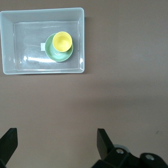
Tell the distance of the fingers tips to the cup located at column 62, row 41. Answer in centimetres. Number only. 43.9
